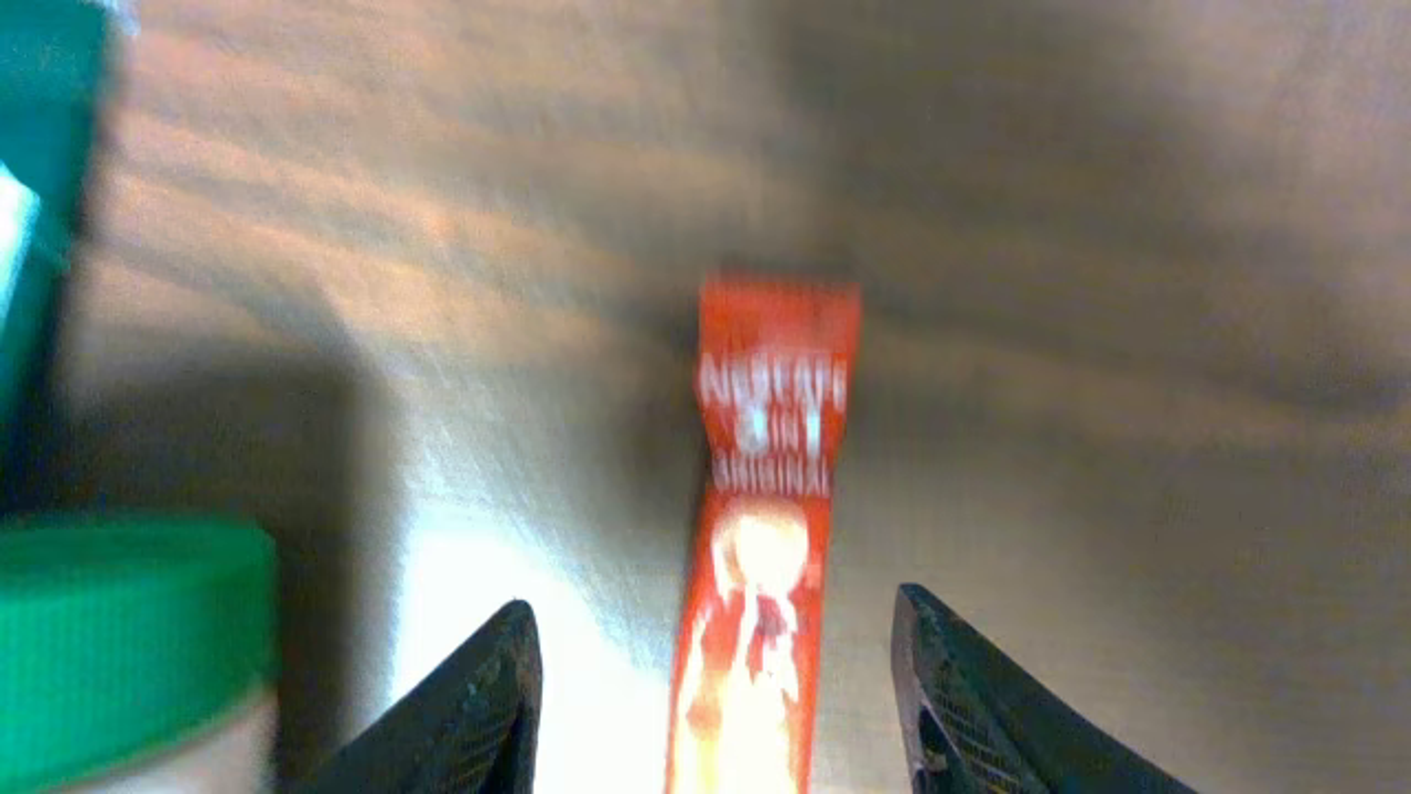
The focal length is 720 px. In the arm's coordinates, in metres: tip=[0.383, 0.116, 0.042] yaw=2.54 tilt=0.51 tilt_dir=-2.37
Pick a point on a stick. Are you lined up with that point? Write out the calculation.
Stick: at (761, 530)
Going straight down, the gripper lands at: (669, 580)
Error right in the picture ≈ 0.016 m
Error up in the picture ≈ 0.011 m
Picture right, in the arm's axes = (cos(yaw), sin(yaw)) = (cos(2.54), sin(2.54)) = (-0.824, 0.566)
Picture up, in the arm's axes = (-sin(yaw), cos(yaw)) = (-0.566, -0.824)
Move = error right × picture right + error up × picture up = 0.016 × (-0.824, 0.566) + 0.011 × (-0.566, -0.824) = (-0.019, 0.000) m
New position = tip + move = (0.383, 0.116) + (-0.019, 0.000) = (0.364, 0.116) m
Distance to move = √((-0.019)² + 0.000²) = 0.019 m
Lined up (within 0.02 m)? 0.019 < 0.02, so yes
